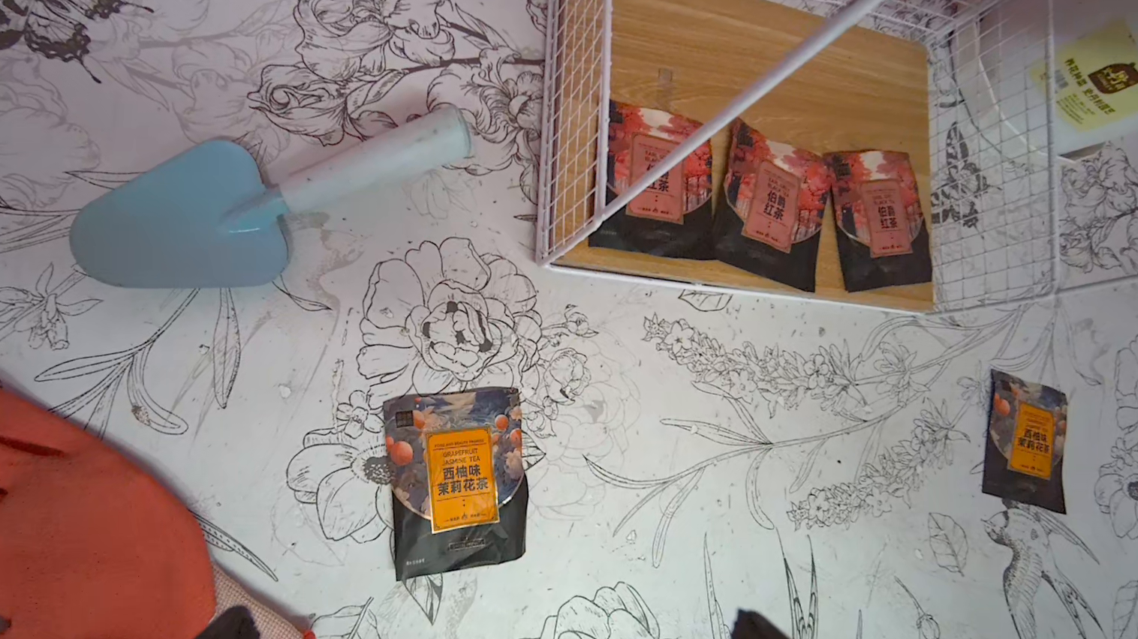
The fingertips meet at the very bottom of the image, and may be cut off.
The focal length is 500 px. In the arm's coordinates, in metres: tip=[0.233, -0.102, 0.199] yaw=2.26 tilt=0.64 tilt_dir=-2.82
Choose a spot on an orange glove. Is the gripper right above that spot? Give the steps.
Orange glove: pixel (18, 550)
Spot straight below the gripper: (410, 495)
Offset right in the picture ≈ -0.171 m
Offset up in the picture ≈ -0.017 m
Picture right, in the arm's axes = (cos(yaw), sin(yaw)) = (cos(2.26), sin(2.26)) = (-0.636, 0.772)
Picture up, in the arm's axes = (-sin(yaw), cos(yaw)) = (-0.772, -0.636)
Move = offset right × picture right + offset up × picture up = -0.171 × (-0.636, 0.772) + (-0.017) × (-0.772, -0.636) = (0.122, -0.121) m
Goal = tip + move = (0.233, -0.102) + (0.122, -0.121) = (0.355, -0.223) m
Distance to move = √(0.122² + (-0.121)²) = 0.172 m
Lined up (within 0.02 m)? 0.172 ≥ 0.02, so no
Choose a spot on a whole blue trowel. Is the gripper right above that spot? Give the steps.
Whole blue trowel: pixel (190, 222)
Spot straight below the gripper: (410, 495)
Offset right in the picture ≈ -0.113 m
Offset up in the picture ≈ 0.130 m
Picture right, in the arm's axes = (cos(yaw), sin(yaw)) = (cos(2.26), sin(2.26)) = (-0.636, 0.772)
Picture up, in the arm's axes = (-sin(yaw), cos(yaw)) = (-0.772, -0.636)
Move = offset right × picture right + offset up × picture up = -0.113 × (-0.636, 0.772) + 0.130 × (-0.772, -0.636) = (-0.028, -0.170) m
Goal = tip + move = (0.233, -0.102) + (-0.028, -0.170) = (0.205, -0.272) m
Distance to move = √((-0.028)² + (-0.170)²) = 0.172 m
Lined up (within 0.02 m)? 0.172 ≥ 0.02, so no
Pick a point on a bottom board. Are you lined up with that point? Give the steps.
Bottom board: pixel (736, 51)
Spot straight below the gripper: (410, 495)
Offset right in the picture ≈ 0.209 m
Offset up in the picture ≈ 0.267 m
Picture right, in the arm's axes = (cos(yaw), sin(yaw)) = (cos(2.26), sin(2.26)) = (-0.636, 0.772)
Picture up, in the arm's axes = (-sin(yaw), cos(yaw)) = (-0.772, -0.636)
Move = offset right × picture right + offset up × picture up = 0.209 × (-0.636, 0.772) + 0.267 × (-0.772, -0.636) = (-0.339, -0.008) m
Goal = tip + move = (0.233, -0.102) + (-0.339, -0.008) = (-0.106, -0.110) m
Distance to move = √((-0.339)² + (-0.008)²) = 0.339 m
Lined up (within 0.02 m)? 0.339 ≥ 0.02, so no
